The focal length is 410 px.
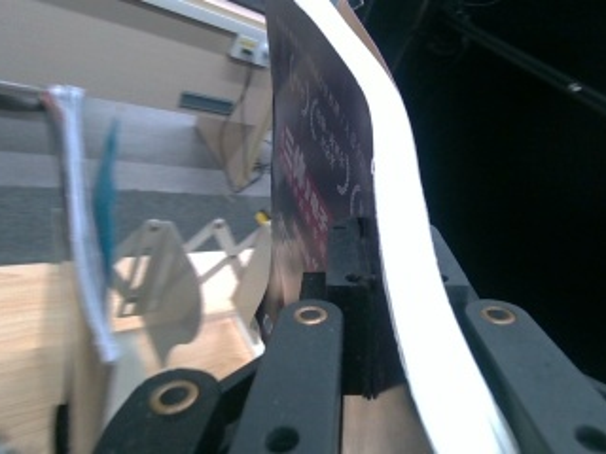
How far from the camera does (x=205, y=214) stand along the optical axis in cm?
173.2

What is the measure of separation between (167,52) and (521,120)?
1202 millimetres

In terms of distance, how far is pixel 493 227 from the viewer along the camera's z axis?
1336 millimetres

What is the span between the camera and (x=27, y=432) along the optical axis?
0.360 m

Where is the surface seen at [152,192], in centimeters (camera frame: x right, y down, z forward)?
(-59.7, -14.0, 169.4)

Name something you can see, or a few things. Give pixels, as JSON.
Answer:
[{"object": "magazine", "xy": [322, 142]}]

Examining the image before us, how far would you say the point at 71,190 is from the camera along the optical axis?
19.7cm

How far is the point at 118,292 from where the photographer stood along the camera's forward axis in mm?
431

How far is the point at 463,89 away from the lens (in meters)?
1.457

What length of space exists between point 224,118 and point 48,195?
2.276 ft

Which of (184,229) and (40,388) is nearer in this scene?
(40,388)

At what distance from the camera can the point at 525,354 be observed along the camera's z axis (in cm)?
5.9

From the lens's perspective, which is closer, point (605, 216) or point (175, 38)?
point (605, 216)

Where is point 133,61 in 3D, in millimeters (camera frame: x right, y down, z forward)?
(-560, -551, 1409)

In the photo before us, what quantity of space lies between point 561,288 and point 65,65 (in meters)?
1.658

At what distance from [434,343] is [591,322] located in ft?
4.313

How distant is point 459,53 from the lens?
1.468 meters

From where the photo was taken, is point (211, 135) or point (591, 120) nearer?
point (591, 120)
